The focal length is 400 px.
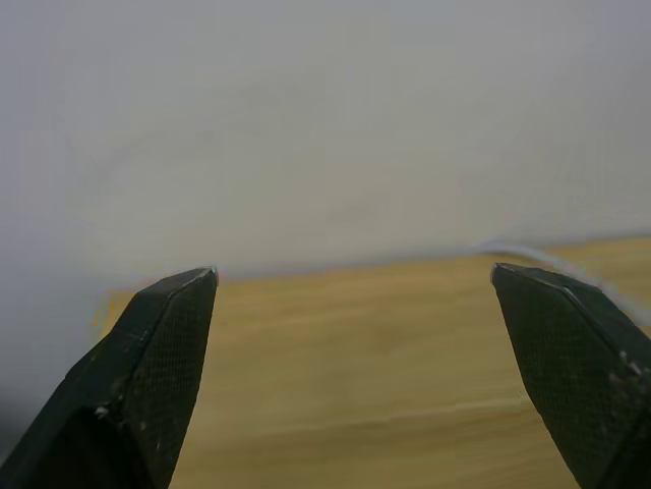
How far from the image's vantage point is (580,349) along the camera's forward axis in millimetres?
67

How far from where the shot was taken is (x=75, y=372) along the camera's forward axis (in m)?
0.06

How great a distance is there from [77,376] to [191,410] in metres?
0.03

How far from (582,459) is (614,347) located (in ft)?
0.07

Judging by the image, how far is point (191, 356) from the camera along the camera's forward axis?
80 mm

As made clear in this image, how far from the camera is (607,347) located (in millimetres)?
62

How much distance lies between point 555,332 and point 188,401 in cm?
7.1

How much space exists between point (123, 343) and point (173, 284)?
0.02 metres

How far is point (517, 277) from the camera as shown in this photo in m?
0.09

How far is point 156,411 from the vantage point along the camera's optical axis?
0.06 m

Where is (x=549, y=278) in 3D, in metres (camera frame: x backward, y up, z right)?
(-0.081, -0.008, 0.047)

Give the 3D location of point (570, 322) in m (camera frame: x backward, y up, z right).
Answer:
(-0.070, -0.015, 0.044)

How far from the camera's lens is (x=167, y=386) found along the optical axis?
0.07 m

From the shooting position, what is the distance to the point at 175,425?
71 millimetres

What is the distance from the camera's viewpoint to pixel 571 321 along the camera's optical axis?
2.75 inches

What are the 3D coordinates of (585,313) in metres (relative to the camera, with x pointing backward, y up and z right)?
(-0.068, -0.013, 0.046)
